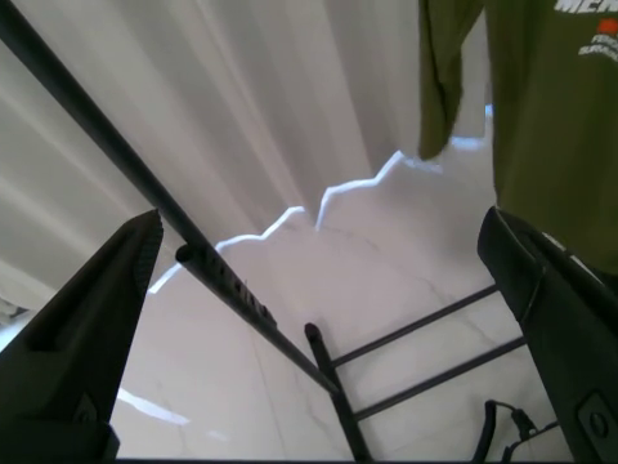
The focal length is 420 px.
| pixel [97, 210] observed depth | 43.9 inches. |
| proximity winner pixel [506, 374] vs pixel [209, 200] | Pixel [506, 374]. |
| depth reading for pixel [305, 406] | 42.2 inches. |
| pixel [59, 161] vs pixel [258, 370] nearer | Pixel [59, 161]. |
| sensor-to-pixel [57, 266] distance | 47.8 inches. |
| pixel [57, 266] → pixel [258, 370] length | 26.7 inches. |
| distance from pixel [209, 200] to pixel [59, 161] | 16.2 inches. |
